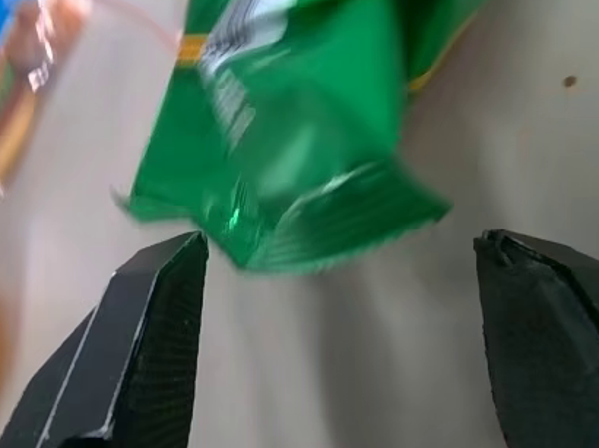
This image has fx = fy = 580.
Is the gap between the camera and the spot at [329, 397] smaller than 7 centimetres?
No

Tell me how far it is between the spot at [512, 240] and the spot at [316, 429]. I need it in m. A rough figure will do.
Approx. 0.06 metres

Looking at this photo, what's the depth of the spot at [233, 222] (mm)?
Approx. 111 millimetres

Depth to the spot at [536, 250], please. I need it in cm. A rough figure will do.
Approx. 8 centimetres

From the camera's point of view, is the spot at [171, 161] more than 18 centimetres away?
No

